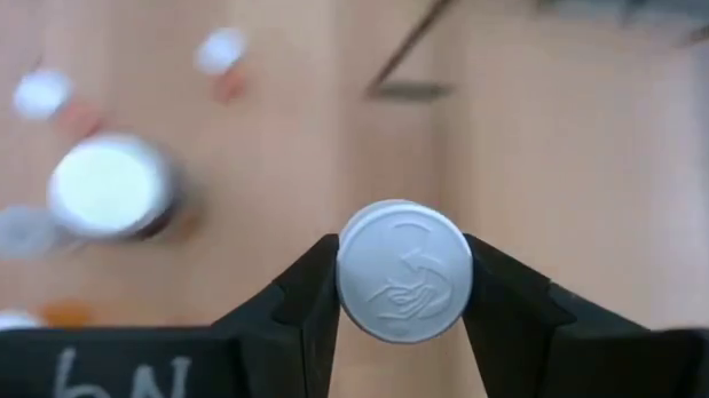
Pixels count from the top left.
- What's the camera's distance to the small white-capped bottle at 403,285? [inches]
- It's roughly 3.6 inches from the lens.
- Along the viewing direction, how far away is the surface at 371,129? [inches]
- The surface at 371,129 sits about 13.7 inches away.
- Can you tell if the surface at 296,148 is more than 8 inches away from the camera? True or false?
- true
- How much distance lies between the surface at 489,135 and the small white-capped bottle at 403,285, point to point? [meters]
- Approximately 0.328 meters.
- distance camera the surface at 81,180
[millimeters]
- Somewhere near 182 millimeters.
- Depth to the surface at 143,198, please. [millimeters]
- Roughly 192 millimeters from the viewpoint.
